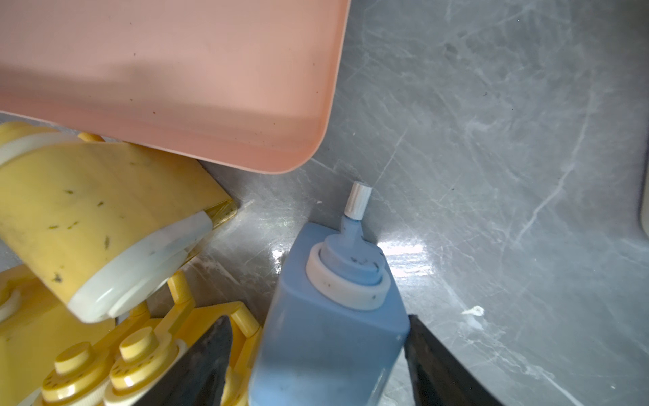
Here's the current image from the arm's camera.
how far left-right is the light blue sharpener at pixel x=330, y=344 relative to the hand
Right: 0.4 centimetres.
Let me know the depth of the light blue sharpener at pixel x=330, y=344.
Approximately 8.2 centimetres.
